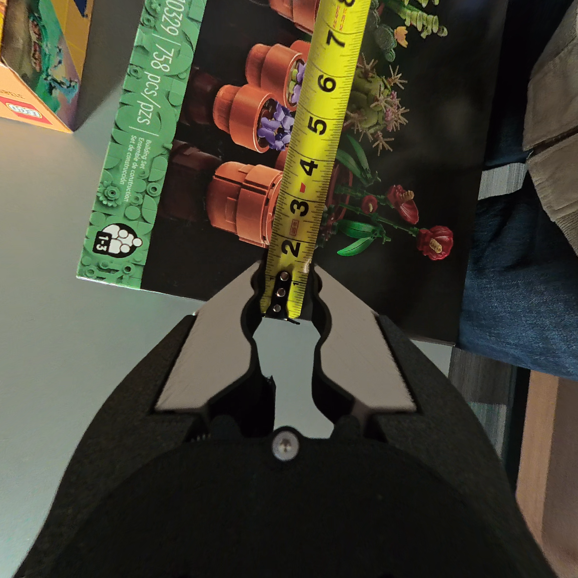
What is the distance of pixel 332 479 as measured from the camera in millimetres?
47

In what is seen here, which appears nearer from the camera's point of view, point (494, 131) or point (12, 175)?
point (12, 175)

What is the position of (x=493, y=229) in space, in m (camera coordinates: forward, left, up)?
(0.249, -0.210, 0.061)

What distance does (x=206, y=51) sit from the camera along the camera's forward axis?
0.482ft

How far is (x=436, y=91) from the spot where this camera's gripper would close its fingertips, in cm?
18.3

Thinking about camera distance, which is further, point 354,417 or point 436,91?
point 436,91

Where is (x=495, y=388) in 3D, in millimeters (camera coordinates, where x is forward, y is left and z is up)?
(1191, -1012, -487)

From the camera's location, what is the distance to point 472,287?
25.6cm

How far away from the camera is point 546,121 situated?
8.01 inches

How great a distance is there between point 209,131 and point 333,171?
8.2 centimetres

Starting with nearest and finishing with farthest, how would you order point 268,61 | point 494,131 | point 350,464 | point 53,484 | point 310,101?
1. point 350,464
2. point 310,101
3. point 268,61
4. point 53,484
5. point 494,131

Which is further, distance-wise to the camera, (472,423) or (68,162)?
(68,162)

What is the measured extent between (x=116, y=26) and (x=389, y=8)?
20.7cm

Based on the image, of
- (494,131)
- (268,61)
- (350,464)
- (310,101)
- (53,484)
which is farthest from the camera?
(494,131)

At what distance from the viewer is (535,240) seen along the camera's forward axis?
0.214 metres

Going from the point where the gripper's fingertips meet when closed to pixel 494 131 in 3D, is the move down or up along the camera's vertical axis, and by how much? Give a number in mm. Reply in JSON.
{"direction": "up", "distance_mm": 165}

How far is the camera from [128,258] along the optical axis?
0.442 feet

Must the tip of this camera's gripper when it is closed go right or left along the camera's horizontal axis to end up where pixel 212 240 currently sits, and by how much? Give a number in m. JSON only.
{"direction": "left", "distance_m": 0.046}

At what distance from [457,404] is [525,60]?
0.375 m

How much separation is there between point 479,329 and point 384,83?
0.250 metres

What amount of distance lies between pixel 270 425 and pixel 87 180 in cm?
23.2

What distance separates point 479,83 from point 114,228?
0.962ft

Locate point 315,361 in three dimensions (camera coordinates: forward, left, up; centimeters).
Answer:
(7.5, -0.8, -2.3)

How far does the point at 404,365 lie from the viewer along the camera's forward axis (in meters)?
0.074

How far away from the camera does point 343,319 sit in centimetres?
9.2

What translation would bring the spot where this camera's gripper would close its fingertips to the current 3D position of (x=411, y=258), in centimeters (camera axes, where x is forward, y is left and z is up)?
(2.7, -9.1, 0.8)

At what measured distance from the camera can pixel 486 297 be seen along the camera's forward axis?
0.245 metres
